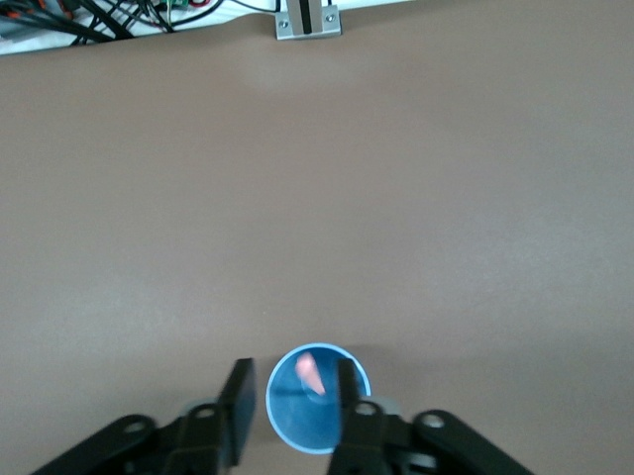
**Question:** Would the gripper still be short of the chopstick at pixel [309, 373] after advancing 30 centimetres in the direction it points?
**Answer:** No.

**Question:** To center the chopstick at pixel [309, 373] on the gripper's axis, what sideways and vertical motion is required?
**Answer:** 0.4 centimetres to the right; 8.1 centimetres down.

